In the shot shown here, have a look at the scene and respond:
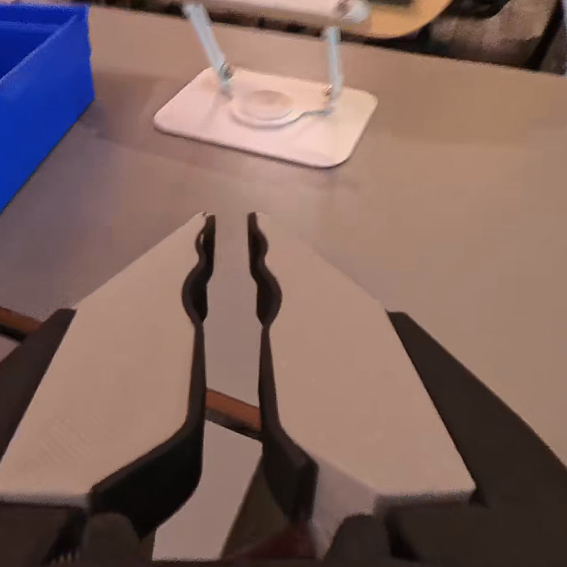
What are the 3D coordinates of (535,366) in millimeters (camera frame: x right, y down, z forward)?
(165, 54, 350)

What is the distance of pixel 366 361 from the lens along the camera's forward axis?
0.09m

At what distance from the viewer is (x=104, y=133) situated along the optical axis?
0.52 metres

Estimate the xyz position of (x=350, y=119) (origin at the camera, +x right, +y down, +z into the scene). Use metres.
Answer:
(0.071, -0.187, 0.556)

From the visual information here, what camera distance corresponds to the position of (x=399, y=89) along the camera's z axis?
615 millimetres

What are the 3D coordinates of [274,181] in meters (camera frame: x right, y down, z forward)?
(-0.012, -0.102, 0.477)

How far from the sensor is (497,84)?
0.63 metres

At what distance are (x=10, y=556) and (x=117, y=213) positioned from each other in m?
0.41

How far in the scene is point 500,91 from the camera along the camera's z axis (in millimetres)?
619

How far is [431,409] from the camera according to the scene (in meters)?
0.08

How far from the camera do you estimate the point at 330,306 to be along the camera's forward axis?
99mm

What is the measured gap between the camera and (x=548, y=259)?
423 mm

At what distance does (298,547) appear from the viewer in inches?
10.36
